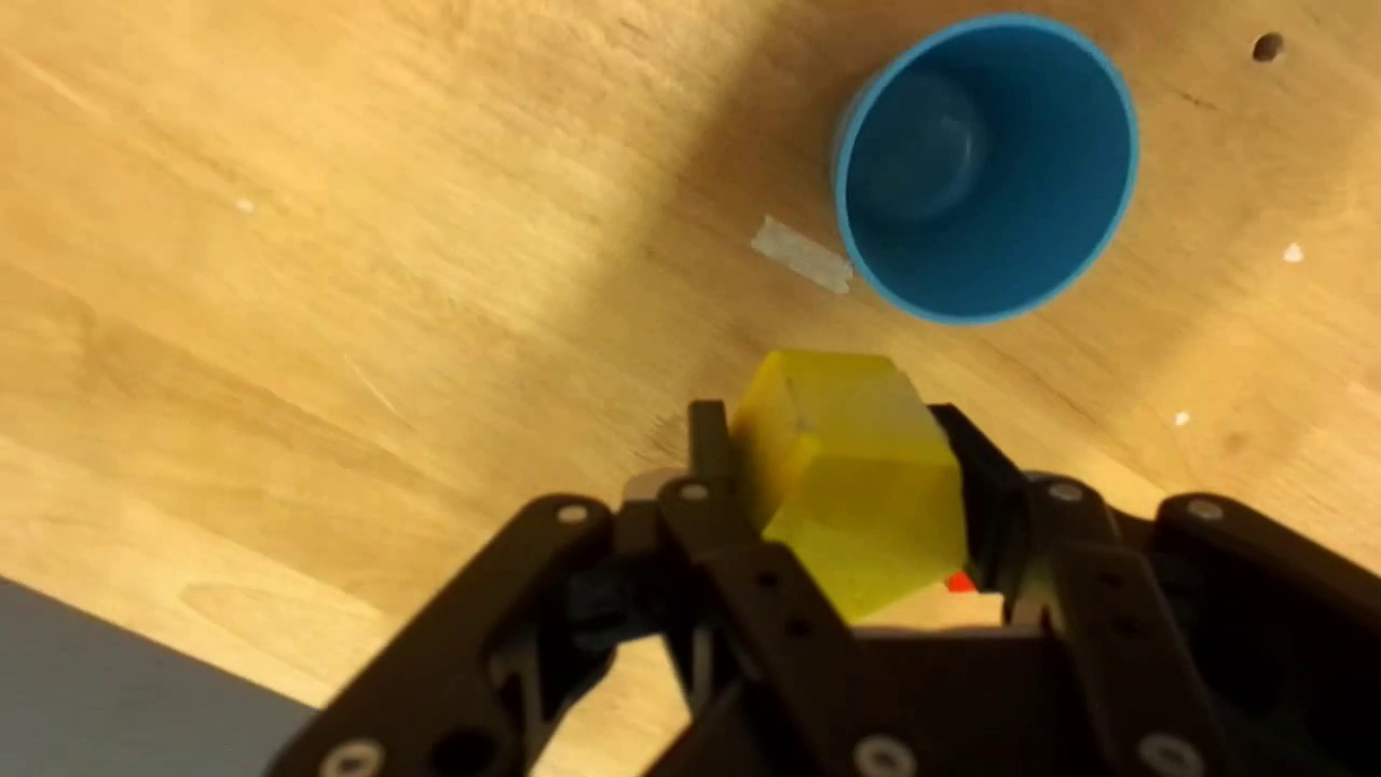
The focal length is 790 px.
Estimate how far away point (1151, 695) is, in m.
0.07
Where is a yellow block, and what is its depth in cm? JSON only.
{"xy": [850, 465], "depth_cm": 13.0}
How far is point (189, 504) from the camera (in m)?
0.36
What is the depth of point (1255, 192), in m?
0.30
